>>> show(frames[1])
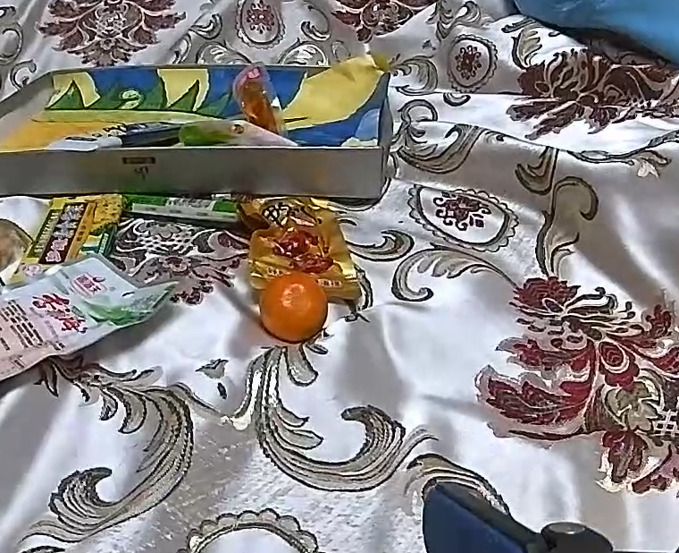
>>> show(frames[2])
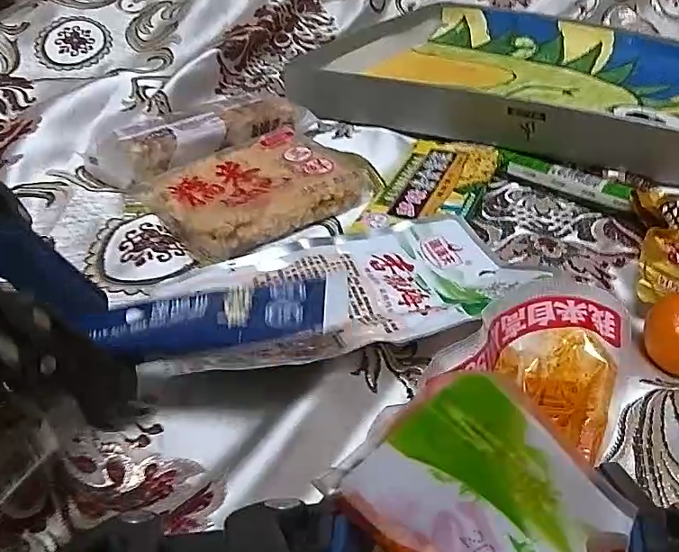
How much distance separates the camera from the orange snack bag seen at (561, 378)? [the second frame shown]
6.0 inches

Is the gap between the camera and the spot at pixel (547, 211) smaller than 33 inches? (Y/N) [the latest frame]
Y

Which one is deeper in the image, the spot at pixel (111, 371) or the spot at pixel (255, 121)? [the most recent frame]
The spot at pixel (255, 121)

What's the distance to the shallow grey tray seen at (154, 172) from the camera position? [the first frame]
17.7 inches

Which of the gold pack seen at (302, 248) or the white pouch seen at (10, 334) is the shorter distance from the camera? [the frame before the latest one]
The white pouch

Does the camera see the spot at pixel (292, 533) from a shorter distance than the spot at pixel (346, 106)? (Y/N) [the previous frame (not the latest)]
Y

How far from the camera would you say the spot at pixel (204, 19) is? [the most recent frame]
23.2 inches

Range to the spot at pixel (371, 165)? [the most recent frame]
14.6 inches

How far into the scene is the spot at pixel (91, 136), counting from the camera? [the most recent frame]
16.2 inches

